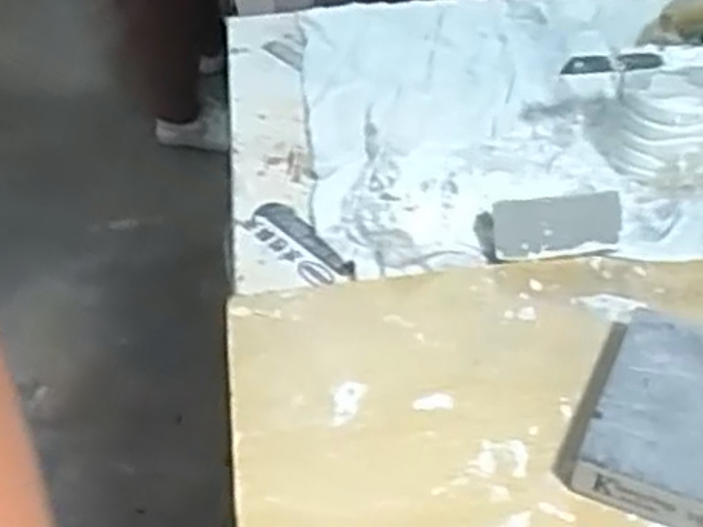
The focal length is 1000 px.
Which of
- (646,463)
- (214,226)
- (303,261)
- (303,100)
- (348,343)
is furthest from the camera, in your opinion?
(214,226)

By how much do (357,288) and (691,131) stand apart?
21.7 cm

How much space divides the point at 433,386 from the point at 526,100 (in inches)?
10.90

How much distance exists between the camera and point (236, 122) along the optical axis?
685 mm

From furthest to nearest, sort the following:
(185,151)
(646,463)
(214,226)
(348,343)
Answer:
(185,151) → (214,226) → (348,343) → (646,463)

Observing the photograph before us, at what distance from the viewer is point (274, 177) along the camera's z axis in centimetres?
63.8

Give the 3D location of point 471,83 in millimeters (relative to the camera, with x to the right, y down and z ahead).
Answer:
(85, -126, 702)

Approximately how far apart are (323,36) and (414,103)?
0.117 m

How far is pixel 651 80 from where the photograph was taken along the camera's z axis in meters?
0.606

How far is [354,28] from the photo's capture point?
0.760 metres

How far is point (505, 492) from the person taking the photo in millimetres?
434

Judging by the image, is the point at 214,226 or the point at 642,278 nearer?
the point at 642,278

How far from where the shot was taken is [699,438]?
1.381ft

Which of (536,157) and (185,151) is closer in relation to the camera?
(536,157)

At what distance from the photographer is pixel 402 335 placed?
0.506 m

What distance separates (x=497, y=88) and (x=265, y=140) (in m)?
0.162

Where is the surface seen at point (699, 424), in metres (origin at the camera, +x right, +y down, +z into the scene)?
(0.151, 0.070, 0.426)

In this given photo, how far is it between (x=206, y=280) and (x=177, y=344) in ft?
0.527

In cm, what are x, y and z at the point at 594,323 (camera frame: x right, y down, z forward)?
(12.4, 3.1, 50.4)

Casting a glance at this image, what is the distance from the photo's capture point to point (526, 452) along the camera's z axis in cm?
45.1

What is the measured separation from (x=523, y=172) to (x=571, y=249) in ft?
0.305

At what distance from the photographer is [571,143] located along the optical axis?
2.054 ft
